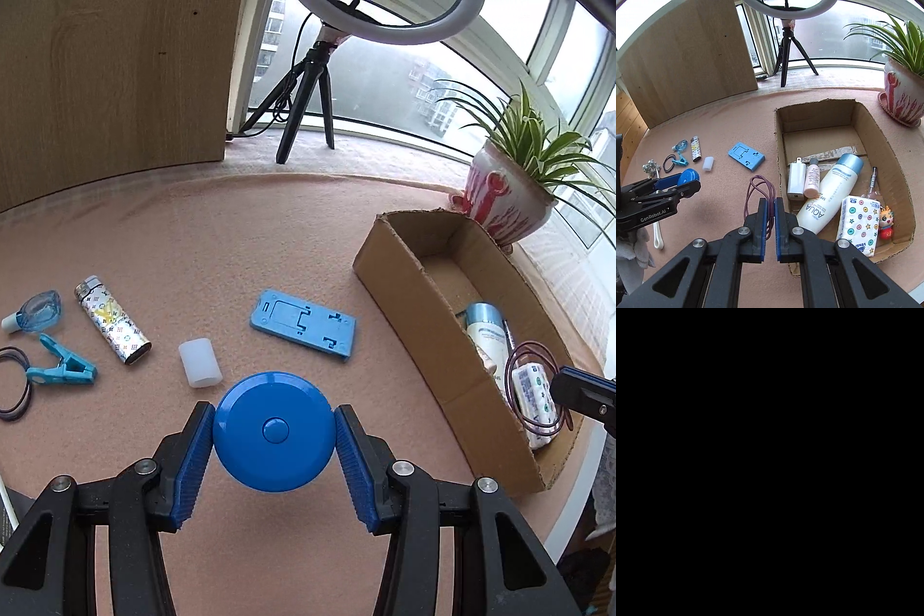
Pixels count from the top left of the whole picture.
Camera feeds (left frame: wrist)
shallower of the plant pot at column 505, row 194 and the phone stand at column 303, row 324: The phone stand
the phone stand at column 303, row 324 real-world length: 7.5cm
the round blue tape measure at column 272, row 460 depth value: 10.3cm
